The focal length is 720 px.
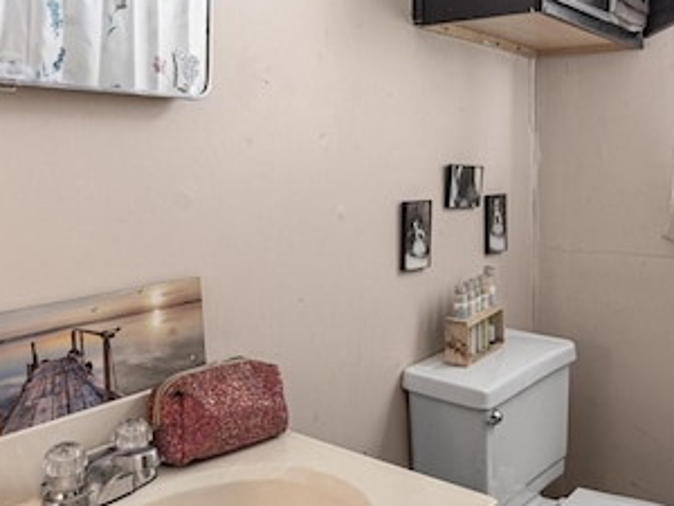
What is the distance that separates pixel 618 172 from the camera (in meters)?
2.00

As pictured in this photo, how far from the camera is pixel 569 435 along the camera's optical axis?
2198 mm

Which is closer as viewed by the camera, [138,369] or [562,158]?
[138,369]

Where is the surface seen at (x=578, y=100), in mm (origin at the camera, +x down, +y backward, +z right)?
(-442, -2042, 685)

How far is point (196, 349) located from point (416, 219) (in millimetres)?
656

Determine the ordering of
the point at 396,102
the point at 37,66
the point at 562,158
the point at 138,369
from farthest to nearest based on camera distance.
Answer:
the point at 562,158
the point at 396,102
the point at 138,369
the point at 37,66

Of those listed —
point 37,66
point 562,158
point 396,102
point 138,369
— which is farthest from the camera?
point 562,158

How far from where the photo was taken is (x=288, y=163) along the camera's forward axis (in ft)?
4.31

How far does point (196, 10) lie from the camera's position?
3.52 ft

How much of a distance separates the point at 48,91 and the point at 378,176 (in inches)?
30.1

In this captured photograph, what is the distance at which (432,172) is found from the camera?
5.55 ft

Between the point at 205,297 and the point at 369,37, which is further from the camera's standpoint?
the point at 369,37

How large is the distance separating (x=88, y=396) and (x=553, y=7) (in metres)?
1.10

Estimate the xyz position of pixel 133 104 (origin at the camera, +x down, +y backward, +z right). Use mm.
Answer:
(-222, -1039, -303)

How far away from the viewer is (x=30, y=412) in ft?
3.14

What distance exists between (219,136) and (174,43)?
7.2 inches

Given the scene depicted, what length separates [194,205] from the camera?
3.77 feet

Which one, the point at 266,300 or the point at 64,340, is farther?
the point at 266,300

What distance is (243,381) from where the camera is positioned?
45.0 inches

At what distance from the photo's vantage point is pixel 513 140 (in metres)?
2.03

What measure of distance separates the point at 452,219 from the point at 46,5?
3.70ft

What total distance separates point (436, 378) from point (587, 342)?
725mm

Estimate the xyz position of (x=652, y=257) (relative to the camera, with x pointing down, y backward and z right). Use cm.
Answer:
(0, -199, 84)
